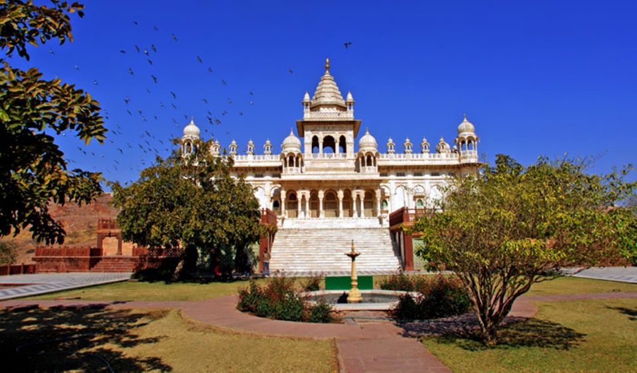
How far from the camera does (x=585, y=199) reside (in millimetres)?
7168

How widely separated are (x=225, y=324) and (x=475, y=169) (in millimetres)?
45109

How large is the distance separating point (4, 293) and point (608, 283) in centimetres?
2438

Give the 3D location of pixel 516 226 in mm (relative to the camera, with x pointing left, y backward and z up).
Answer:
(-3421, -7176, -688)

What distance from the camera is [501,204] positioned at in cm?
739

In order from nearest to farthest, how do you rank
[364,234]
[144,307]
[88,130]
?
[88,130] < [144,307] < [364,234]

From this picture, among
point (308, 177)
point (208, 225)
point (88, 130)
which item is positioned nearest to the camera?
point (88, 130)

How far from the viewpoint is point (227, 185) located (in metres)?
20.9

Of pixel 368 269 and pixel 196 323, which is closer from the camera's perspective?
pixel 196 323

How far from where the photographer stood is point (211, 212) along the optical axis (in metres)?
19.8

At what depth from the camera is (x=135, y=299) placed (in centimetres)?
1424

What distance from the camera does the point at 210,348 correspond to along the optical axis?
7656 millimetres

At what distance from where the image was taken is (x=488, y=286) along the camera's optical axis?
7.78 meters

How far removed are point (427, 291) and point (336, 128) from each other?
132ft

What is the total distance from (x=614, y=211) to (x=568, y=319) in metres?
4.16

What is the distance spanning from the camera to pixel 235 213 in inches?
810

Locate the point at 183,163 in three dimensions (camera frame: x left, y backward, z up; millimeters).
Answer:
(6816, -20969, 1172)

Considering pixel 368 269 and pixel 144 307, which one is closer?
pixel 144 307

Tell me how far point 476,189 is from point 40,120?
7.38m

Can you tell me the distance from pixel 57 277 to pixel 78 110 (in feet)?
73.3

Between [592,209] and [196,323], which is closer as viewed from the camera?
[592,209]

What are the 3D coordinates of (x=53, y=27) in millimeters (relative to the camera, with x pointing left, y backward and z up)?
(3510, -5500, 2108)

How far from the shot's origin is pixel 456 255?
766 cm
